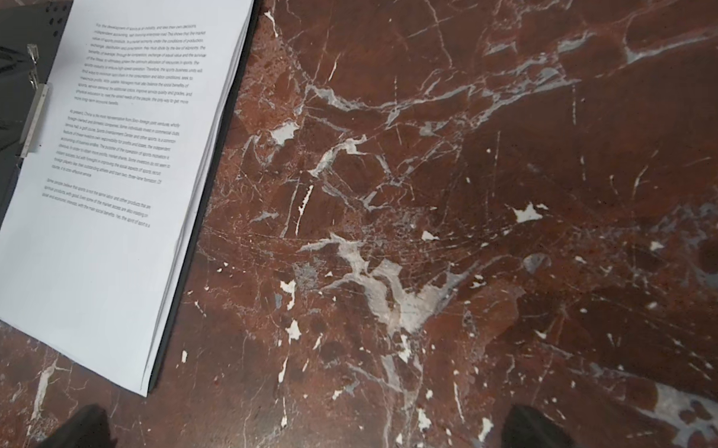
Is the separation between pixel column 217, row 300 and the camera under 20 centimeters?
nope
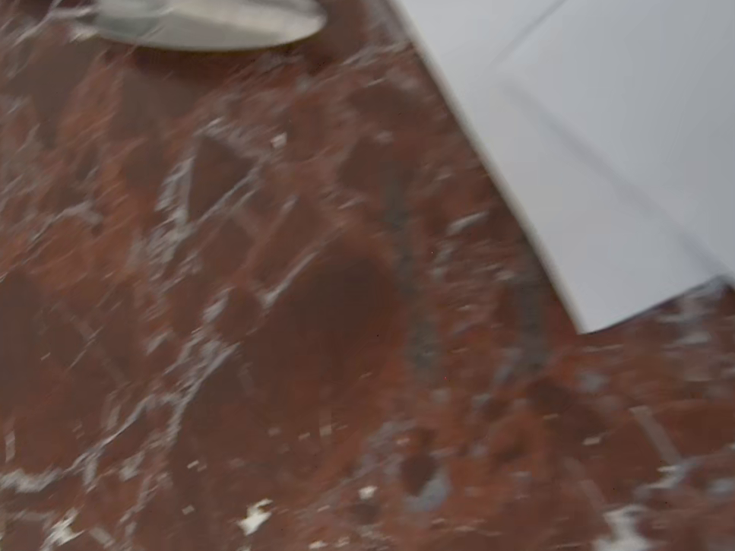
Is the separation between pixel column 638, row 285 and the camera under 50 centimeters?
yep
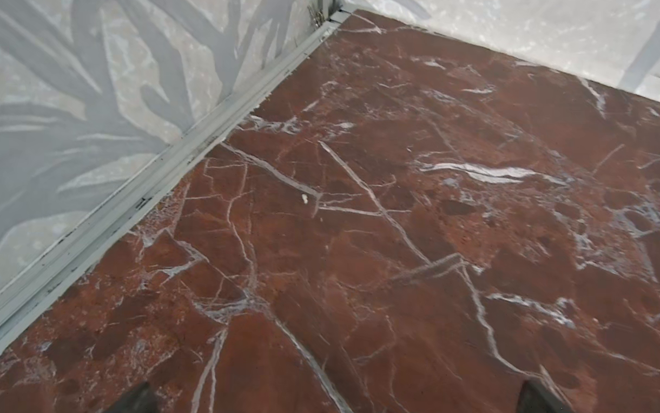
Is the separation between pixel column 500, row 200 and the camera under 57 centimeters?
yep
